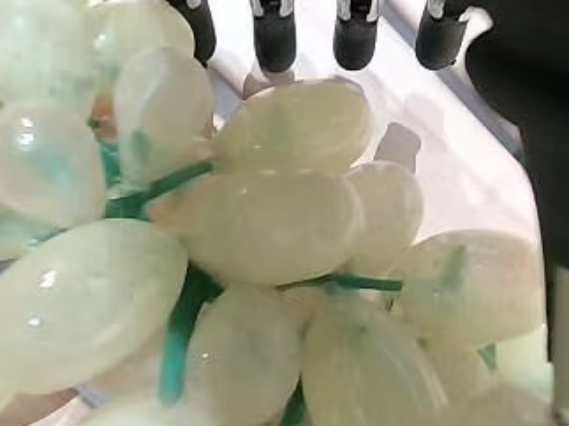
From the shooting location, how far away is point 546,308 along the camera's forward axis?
7.1cm

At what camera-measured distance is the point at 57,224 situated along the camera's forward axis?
0.319 feet

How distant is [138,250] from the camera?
92 mm

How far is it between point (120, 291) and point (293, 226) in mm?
31

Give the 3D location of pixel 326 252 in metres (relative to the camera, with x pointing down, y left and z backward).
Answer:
(0.007, -0.008, -0.102)

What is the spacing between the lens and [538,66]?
0.053 m

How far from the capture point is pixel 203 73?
0.111 meters

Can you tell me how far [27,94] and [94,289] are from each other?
37 millimetres

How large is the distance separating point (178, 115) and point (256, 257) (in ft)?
0.104

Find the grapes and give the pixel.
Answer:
(252, 296)

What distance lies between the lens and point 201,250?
9.9 cm

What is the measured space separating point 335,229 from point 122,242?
0.037m

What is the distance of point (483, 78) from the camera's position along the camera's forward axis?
6.0 centimetres

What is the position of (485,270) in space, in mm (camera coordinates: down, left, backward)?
(11, -40, -108)

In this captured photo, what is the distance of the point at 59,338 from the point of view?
86mm
